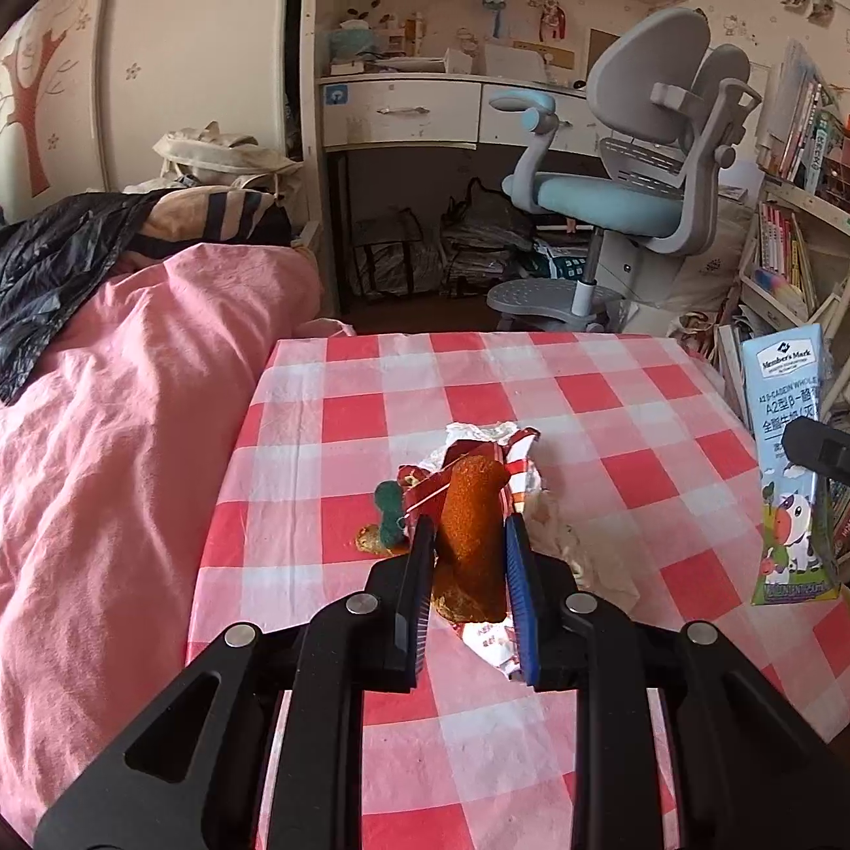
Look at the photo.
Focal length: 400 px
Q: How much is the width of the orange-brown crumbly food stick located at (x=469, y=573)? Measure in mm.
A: 19 millimetres.
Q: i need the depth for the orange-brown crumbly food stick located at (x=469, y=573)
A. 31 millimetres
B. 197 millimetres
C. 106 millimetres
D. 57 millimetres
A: C. 106 millimetres
